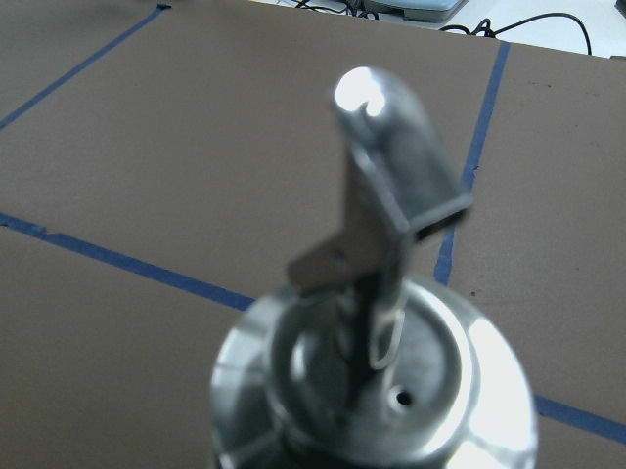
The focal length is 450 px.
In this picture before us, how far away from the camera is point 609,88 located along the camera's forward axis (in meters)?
0.431

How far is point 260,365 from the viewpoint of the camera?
17.3 centimetres

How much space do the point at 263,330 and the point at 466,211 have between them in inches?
4.05

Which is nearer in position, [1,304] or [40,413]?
[40,413]

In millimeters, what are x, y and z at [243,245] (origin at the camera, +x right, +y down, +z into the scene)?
(-48, 9, 306)

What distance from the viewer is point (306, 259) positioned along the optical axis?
142 mm

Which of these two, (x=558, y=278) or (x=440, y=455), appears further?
(x=558, y=278)

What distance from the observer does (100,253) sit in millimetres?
302

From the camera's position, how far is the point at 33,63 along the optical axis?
1.546 feet

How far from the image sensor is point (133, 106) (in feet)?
1.367

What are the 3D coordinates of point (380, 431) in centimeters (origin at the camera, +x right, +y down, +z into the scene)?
(2.1, 6.5, 14.7)

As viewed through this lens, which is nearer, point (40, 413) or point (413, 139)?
point (413, 139)

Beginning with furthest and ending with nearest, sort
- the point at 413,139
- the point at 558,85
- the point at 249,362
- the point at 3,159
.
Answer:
the point at 558,85, the point at 3,159, the point at 249,362, the point at 413,139

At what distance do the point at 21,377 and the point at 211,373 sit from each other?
0.104 m

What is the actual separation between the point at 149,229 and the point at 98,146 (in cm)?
11.4

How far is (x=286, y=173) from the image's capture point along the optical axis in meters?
0.355

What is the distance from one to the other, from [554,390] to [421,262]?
10.3cm

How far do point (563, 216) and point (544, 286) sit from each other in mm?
69

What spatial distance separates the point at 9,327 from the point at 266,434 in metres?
0.196

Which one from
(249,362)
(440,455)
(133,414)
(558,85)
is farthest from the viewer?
(558,85)

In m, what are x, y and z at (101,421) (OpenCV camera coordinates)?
(-0.108, 0.096, 0.230)

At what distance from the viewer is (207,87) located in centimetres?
43.7

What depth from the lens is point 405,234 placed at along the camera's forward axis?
0.105 meters
